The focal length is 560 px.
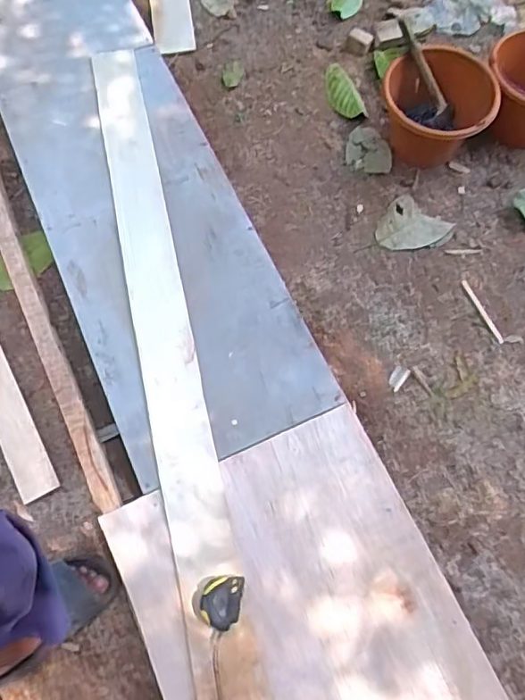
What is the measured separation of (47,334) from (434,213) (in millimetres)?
881

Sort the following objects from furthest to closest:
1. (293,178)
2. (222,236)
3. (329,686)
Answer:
(293,178), (222,236), (329,686)

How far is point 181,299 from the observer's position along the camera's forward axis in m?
1.112

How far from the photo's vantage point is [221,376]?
3.468ft

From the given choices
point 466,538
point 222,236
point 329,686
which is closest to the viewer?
point 329,686

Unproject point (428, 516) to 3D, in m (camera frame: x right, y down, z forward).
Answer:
(0.310, 0.311, 1.052)

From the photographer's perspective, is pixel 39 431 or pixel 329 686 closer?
pixel 329 686

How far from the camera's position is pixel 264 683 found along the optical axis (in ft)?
2.858

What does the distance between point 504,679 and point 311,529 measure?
1.363 ft

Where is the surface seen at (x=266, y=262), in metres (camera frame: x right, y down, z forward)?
(0.008, -0.179, 1.154)

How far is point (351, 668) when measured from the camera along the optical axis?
2.903 feet

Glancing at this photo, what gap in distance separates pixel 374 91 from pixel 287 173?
0.318 metres

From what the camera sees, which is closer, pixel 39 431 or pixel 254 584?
pixel 254 584

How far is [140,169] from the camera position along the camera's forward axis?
1171 mm

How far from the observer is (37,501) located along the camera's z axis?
1038 mm

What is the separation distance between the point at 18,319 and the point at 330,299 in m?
0.651

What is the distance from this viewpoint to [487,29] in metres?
1.531

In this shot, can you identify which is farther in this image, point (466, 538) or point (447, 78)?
point (447, 78)

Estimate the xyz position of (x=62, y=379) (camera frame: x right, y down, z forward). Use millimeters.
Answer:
(-381, 55, 1069)

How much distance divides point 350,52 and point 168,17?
1.575 feet

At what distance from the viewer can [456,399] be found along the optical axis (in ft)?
3.698

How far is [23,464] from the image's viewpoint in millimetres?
1052

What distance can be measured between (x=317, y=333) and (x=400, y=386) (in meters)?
0.199
